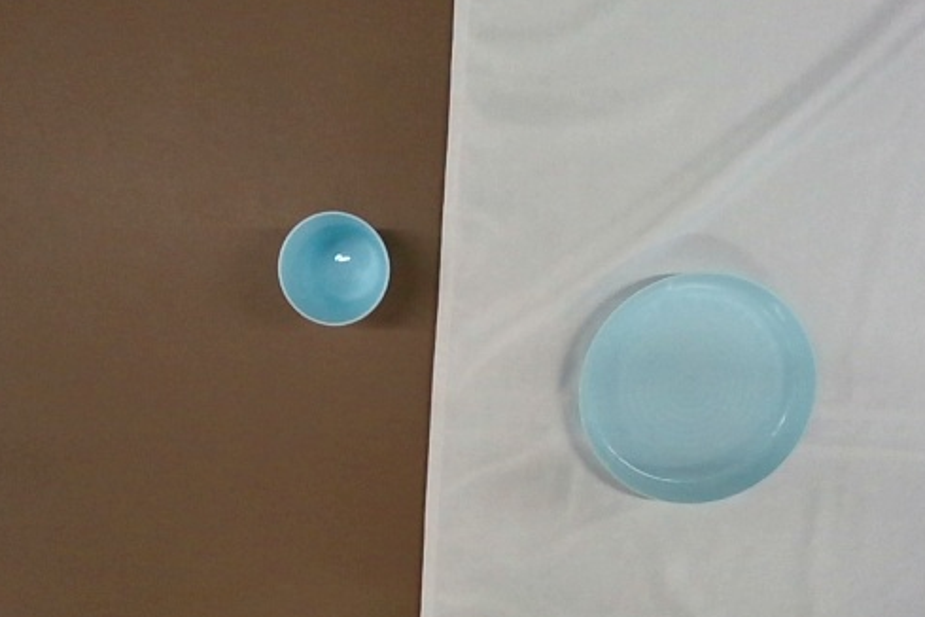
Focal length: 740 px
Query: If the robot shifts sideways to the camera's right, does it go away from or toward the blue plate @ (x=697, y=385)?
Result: Toward
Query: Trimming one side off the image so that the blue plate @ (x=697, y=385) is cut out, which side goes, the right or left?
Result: Right
